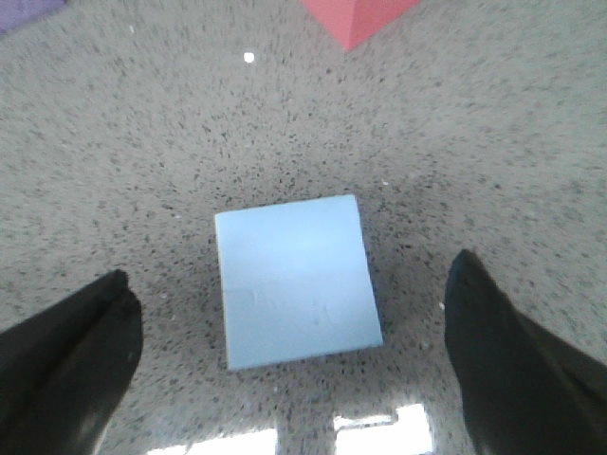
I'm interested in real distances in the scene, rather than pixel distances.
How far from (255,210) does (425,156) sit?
0.376 ft

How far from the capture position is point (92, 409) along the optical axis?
7.9 centimetres

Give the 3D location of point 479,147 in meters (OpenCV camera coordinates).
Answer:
(0.098, -0.033, 0.261)

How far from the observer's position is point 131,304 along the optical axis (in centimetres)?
9.5

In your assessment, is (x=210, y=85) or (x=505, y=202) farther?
(x=210, y=85)

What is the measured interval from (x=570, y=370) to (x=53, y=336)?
0.264 ft

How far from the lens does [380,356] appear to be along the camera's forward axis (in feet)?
0.758

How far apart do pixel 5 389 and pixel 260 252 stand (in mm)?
126

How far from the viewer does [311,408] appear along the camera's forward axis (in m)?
0.224

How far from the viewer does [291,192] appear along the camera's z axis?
25.3 centimetres

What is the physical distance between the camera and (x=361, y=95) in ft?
0.889

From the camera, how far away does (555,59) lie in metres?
0.278

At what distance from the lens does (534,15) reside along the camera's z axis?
0.941 feet

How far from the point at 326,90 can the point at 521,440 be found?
0.737ft

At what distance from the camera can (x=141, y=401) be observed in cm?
22.5

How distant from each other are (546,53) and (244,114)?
0.183 m

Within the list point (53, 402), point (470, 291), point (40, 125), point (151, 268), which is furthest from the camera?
point (40, 125)

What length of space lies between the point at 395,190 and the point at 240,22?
14.1 cm

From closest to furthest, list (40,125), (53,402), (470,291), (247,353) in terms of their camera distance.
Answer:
(53,402) → (470,291) → (247,353) → (40,125)

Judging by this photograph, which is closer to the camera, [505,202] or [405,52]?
[505,202]

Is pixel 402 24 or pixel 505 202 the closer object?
pixel 505 202

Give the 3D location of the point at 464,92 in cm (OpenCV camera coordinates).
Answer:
(9.3, -6.6, 27.1)

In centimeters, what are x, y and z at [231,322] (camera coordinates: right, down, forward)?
(-2.8, 4.5, 17.8)
